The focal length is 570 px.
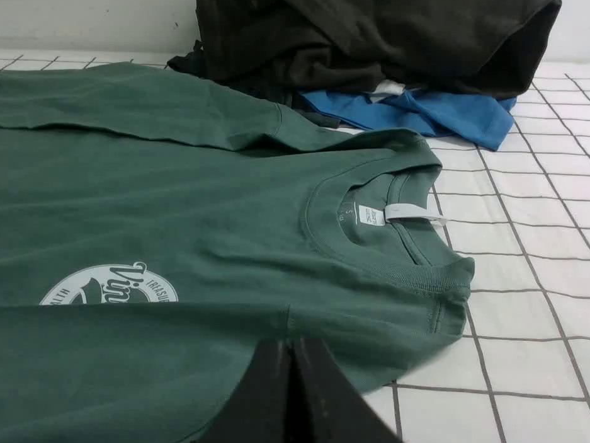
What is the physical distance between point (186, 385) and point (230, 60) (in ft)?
1.360

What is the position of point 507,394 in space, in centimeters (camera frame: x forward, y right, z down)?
(30.1, 11.0, 9.0)

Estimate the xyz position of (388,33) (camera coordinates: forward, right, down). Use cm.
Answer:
(57.8, 9.3, -18.7)

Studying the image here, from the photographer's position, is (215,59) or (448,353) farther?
(215,59)

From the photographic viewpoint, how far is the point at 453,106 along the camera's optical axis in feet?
1.882

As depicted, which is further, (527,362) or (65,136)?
(65,136)

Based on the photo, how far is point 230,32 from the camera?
23.97 inches

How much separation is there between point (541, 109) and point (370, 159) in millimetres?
240

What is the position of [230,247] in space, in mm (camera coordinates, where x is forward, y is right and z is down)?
(404, -46, 18)

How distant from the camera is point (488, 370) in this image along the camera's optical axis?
0.314 meters

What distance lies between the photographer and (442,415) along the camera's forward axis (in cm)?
28.8

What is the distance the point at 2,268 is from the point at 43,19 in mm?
475

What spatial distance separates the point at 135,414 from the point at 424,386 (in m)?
0.150

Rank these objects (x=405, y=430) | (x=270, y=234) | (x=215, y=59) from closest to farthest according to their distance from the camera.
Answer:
(x=405, y=430) < (x=270, y=234) < (x=215, y=59)

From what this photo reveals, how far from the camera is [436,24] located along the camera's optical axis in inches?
22.19

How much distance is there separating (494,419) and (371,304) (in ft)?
0.325

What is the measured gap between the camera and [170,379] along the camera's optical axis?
0.302m

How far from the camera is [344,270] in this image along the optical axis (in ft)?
1.236

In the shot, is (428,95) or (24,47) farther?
(24,47)

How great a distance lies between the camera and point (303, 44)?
57.8 cm

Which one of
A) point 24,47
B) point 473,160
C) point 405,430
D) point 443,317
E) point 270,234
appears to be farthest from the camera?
point 24,47

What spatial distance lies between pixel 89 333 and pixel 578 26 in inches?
27.61

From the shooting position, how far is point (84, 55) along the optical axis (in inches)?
28.80
